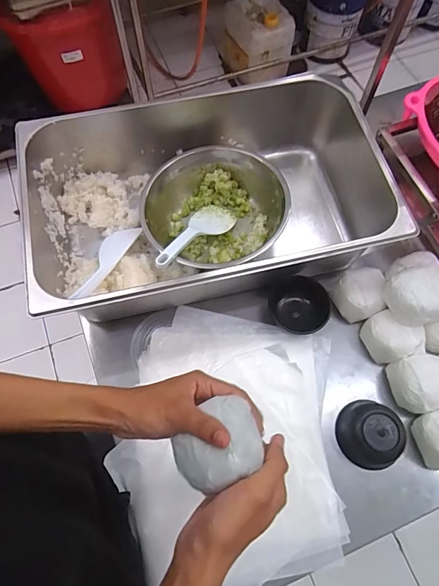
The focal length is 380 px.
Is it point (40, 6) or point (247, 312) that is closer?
point (247, 312)

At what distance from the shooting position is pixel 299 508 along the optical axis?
51.4cm

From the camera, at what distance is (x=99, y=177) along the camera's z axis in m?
0.685

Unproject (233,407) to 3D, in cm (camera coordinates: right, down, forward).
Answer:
(1.2, 10.1, 34.0)

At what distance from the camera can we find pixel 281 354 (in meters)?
0.586

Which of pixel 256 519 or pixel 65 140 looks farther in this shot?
pixel 65 140

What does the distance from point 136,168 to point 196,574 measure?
24.23 inches

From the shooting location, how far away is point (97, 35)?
4.588ft

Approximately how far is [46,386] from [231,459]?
0.186 metres

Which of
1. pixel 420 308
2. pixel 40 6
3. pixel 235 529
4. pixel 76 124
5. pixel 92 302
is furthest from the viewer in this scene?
pixel 40 6

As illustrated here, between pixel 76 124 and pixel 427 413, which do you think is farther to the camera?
pixel 76 124

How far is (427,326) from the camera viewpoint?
1.871 ft

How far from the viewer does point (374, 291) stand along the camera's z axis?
58.7 centimetres

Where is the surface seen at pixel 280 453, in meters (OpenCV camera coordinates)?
(0.054, 0.141, 0.340)

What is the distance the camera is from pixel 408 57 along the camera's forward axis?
7.132 ft

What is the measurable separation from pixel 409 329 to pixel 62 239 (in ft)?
1.825

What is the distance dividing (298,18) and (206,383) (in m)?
2.284

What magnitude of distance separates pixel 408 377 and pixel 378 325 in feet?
0.268

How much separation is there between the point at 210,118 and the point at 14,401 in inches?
21.06

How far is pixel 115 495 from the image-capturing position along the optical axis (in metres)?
0.452

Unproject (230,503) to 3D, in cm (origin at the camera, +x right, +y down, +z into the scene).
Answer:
(0.9, 16.9, 31.0)

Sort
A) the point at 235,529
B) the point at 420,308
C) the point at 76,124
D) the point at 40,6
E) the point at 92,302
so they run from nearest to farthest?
the point at 235,529, the point at 92,302, the point at 420,308, the point at 76,124, the point at 40,6

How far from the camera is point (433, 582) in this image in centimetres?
120.7
